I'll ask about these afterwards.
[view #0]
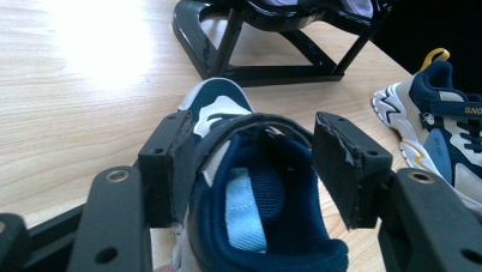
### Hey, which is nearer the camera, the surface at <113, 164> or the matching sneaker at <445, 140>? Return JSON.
{"result": "surface at <113, 164>"}

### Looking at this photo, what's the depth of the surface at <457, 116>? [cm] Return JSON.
{"result_cm": 33}

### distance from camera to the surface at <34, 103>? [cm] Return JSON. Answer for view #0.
{"result_cm": 21}

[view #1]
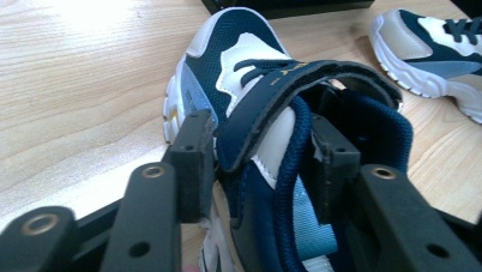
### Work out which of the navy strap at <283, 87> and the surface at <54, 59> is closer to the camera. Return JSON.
{"result": "navy strap at <283, 87>"}

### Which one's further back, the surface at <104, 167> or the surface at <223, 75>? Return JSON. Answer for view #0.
{"result": "surface at <223, 75>"}

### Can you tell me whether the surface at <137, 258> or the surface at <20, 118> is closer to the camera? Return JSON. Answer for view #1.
{"result": "surface at <137, 258>"}

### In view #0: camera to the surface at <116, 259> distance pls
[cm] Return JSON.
{"result_cm": 5}

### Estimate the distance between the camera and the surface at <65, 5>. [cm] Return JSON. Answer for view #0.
{"result_cm": 31}

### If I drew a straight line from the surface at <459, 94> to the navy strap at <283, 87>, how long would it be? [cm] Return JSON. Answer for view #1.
{"result_cm": 33}

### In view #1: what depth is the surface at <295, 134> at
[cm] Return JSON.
{"result_cm": 8}

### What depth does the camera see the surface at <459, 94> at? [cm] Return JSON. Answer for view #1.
{"result_cm": 30}

